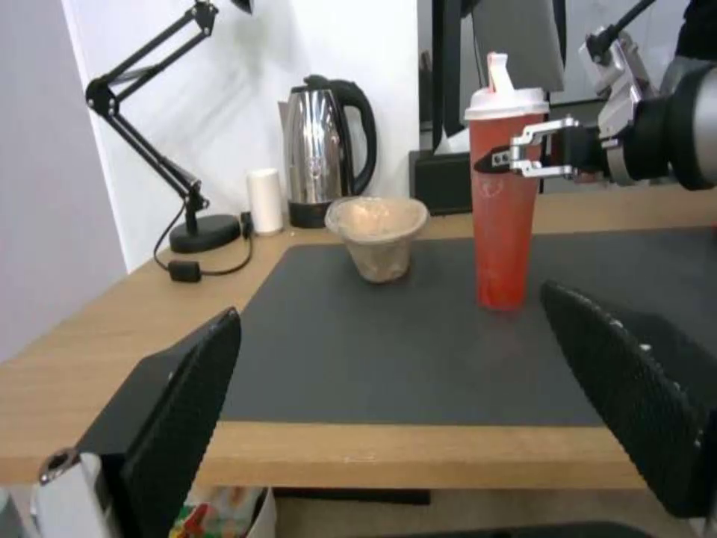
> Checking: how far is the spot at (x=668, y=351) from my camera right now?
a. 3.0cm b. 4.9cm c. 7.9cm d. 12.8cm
c
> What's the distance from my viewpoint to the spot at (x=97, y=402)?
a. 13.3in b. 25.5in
a
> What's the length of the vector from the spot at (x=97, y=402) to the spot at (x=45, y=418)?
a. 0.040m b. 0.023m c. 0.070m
a
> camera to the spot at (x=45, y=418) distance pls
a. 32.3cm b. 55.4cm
a
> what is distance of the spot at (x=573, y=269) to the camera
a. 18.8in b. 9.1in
a
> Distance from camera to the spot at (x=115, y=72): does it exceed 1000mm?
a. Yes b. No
b
